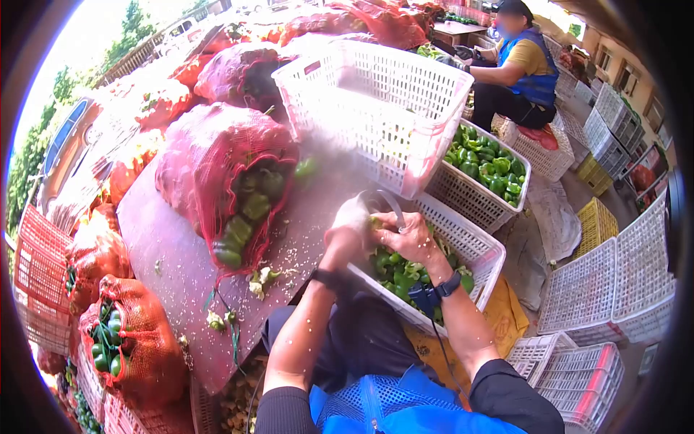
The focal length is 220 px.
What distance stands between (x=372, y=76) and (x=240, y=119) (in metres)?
0.495

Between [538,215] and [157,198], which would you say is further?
[538,215]

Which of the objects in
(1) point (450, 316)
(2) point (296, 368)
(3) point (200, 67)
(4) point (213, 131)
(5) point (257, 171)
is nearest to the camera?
(2) point (296, 368)

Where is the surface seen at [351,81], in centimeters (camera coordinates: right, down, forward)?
(3.3, -56.2, 76.7)

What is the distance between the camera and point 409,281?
2.205ft

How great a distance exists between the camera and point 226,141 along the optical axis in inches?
19.02

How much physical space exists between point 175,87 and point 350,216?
1574 mm

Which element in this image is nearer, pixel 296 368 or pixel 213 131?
pixel 296 368

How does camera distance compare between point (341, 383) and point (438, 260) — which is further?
point (341, 383)

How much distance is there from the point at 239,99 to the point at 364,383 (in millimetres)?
1075

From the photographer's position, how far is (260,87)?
0.795 meters

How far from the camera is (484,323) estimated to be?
12.89 inches

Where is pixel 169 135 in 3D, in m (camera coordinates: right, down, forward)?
(-0.706, -0.352, 0.647)

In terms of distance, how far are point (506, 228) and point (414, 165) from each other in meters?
0.752

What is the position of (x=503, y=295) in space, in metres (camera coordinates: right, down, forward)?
(0.697, 0.323, 0.747)

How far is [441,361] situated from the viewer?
2.304ft

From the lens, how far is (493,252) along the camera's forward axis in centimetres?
62.8

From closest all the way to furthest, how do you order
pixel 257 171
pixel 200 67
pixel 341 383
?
pixel 341 383 < pixel 257 171 < pixel 200 67

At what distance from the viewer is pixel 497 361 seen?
0.837ft

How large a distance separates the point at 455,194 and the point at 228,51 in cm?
123.9

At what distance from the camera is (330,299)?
0.360m

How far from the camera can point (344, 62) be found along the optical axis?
2.300 ft

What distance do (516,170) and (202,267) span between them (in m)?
1.252
